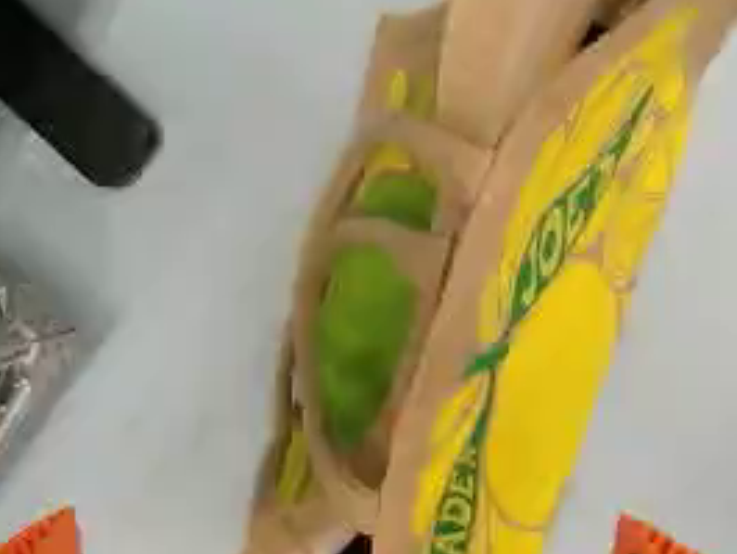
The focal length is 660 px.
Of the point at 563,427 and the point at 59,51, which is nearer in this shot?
the point at 563,427

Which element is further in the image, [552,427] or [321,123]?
[321,123]

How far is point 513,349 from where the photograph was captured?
13.75 inches

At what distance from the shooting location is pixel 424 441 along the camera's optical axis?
28.3 centimetres

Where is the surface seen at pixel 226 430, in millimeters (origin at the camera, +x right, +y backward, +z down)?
(-129, -582, 138)

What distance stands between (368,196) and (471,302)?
0.221 metres

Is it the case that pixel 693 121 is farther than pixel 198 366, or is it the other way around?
pixel 198 366

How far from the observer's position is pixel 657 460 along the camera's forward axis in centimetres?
53.5

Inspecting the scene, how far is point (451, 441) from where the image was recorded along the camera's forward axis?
1.018 feet

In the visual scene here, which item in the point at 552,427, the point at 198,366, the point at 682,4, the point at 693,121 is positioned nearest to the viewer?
the point at 682,4

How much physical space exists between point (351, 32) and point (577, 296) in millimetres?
270

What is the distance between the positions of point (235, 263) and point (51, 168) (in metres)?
0.177

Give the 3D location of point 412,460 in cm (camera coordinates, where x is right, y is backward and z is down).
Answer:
(1.9, -27.8, 7.9)

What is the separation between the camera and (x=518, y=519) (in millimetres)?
402

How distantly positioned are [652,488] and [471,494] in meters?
0.265

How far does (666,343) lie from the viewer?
528 millimetres

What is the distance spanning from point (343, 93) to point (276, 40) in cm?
6.5

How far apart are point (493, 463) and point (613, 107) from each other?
0.622 feet

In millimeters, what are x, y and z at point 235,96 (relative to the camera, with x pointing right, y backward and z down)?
(-107, -555, -140)

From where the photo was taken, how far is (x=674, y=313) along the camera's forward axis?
525mm

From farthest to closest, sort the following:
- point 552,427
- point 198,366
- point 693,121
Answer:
point 198,366 → point 693,121 → point 552,427

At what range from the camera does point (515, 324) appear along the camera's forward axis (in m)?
0.344

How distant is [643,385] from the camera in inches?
20.95
